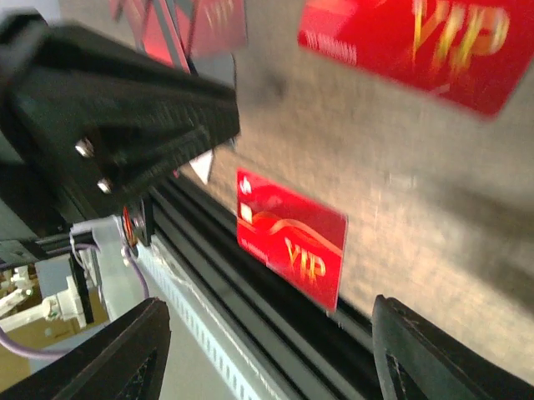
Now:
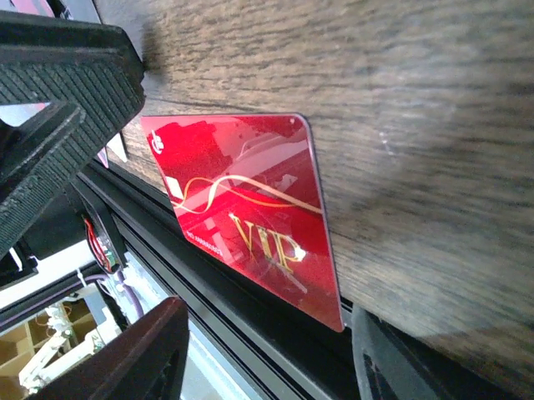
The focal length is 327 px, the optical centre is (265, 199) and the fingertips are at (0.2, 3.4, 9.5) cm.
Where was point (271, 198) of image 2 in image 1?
[317, 240]
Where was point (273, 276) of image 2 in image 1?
[302, 279]
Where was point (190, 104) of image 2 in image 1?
[281, 178]
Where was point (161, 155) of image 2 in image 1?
[245, 192]
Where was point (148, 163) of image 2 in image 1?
[227, 190]
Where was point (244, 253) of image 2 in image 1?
[286, 262]
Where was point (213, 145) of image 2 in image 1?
[289, 203]
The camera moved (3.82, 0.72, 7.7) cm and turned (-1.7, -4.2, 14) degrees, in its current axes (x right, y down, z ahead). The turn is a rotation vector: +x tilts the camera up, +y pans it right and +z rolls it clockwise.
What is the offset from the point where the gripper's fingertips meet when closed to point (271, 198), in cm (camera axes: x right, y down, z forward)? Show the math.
Match in image 1: (317, 240)
Lens distortion: small
With the camera's turn undone = (317, 240) rotated by (1.7, 4.2, -14) degrees = (349, 214)
Disparity in x = 349 - 271 = 78 px
Pixels from centre = 349 - 265 = 84 px
Depth = (focal length * move right - pixels from centre * move ahead) / disparity = (327 * 3.82 - 84 * 7.7) / 78 = (1249.14 - 646.8) / 78 = 602.34 / 78 = 7.7 cm
Right of the camera = (x - centre x) * depth / focal length = (271 - 265) * 7.7 / 327 = 0.1 cm
Down from the camera = (y - centre y) * depth / focal length = (198 - 199) * 7.7 / 327 = 0.0 cm
From the fingertips = (right, down, depth) - fingertips = (0.1, 0.0, 7.7) - (0.2, 3.4, 9.5) = (-0.1, -3.4, -1.8) cm
Would closing now pinch that exact spot? no
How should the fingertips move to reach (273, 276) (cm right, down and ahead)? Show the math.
Match in image 1: (302, 279)
Lens distortion: small
With the camera's turn undone = (302, 279) rotated by (1.7, 4.2, -14) degrees = (343, 256)
Disparity in x = 343 - 273 = 70 px
Pixels from centre = 343 - 265 = 78 px
Depth = (focal length * move right - pixels from centre * move ahead) / disparity = (327 * 3.82 - 78 * 7.7) / 70 = (1249.14 - 600.6) / 70 = 648.54 / 70 = 9.3 cm
Right of the camera = (x - centre x) * depth / focal length = (273 - 265) * 9.3 / 327 = 0.2 cm
Down from the camera = (y - centre y) * depth / focal length = (276 - 199) * 9.3 / 327 = 2.2 cm
From the fingertips = (right, down, depth) - fingertips = (0.2, 2.2, 9.3) - (0.2, 3.4, 9.5) = (0.0, -1.2, -0.2) cm
Would closing now pinch that exact spot? maybe
